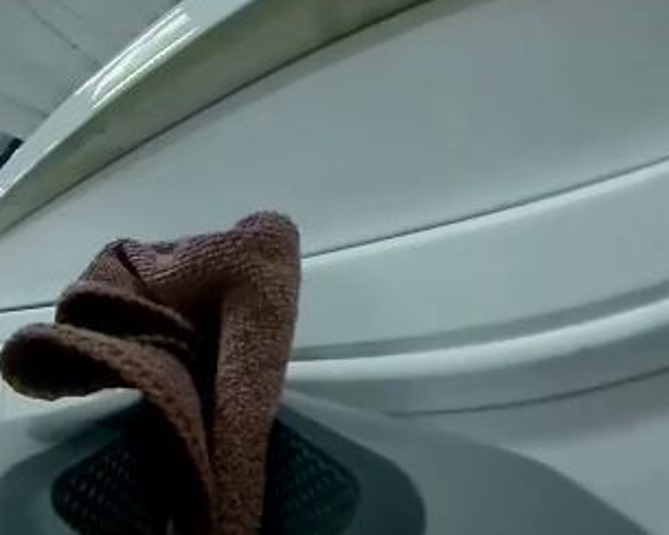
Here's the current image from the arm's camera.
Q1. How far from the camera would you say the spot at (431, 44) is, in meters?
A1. Estimated at 0.119 m.

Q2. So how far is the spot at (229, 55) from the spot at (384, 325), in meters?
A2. They're about 0.134 m apart.

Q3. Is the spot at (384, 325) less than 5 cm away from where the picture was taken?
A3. No.

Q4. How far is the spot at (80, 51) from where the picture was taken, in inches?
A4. 71.3 in.

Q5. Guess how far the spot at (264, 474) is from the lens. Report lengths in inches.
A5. It's roughly 3.3 in from the lens.

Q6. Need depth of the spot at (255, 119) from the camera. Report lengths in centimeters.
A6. About 14.4 cm.

